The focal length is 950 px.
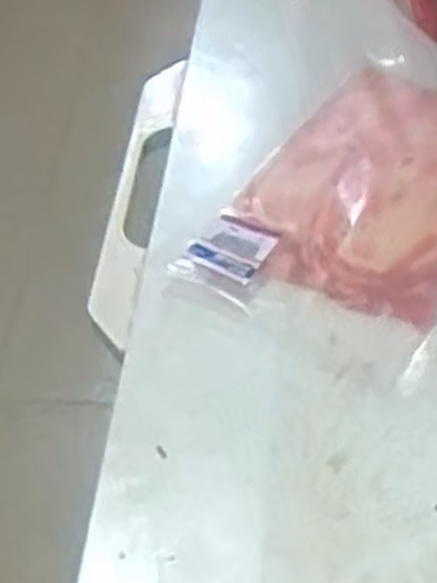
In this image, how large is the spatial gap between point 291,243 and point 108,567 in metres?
0.247

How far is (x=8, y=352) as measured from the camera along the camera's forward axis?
5.921 ft

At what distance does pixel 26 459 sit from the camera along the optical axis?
1.887m

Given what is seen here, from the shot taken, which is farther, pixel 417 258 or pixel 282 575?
pixel 417 258

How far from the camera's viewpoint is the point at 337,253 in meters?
0.608

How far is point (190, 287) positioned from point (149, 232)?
74 mm

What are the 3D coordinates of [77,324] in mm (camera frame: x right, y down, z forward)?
(-265, 63, 1810)

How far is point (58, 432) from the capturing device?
1850mm

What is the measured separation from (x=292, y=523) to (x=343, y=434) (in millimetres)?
68

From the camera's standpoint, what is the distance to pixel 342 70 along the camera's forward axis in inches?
30.20

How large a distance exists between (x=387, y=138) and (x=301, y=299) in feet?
0.489

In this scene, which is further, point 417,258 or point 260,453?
point 417,258

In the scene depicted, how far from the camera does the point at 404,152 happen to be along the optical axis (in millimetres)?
660

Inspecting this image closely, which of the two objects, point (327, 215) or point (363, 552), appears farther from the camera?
point (327, 215)

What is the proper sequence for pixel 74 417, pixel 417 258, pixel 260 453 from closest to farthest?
pixel 260 453 < pixel 417 258 < pixel 74 417

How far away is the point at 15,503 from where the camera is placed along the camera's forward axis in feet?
6.398

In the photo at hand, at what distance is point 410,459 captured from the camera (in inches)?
20.97

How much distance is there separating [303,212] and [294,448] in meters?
0.175

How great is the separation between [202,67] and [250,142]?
0.274 ft

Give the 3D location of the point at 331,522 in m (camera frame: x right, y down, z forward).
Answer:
(0.061, 0.126, 0.506)

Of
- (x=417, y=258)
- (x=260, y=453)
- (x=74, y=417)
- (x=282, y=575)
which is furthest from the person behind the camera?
(x=74, y=417)

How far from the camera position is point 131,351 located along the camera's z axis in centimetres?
59.5

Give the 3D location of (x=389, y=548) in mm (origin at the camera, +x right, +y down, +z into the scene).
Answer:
(92, 138, 494)
